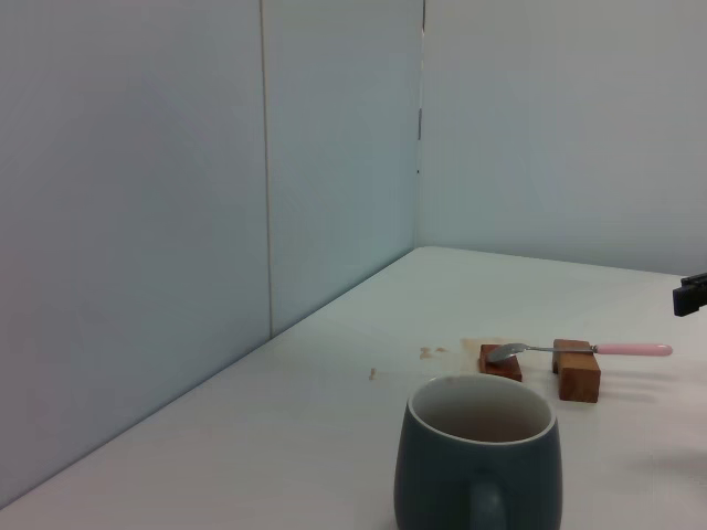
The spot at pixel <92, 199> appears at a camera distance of 46 cm.
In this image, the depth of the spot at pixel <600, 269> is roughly 89 cm.
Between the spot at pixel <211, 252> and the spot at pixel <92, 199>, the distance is 14 cm.
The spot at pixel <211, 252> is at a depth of 58 cm.
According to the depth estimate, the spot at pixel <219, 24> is 55 cm from the camera.
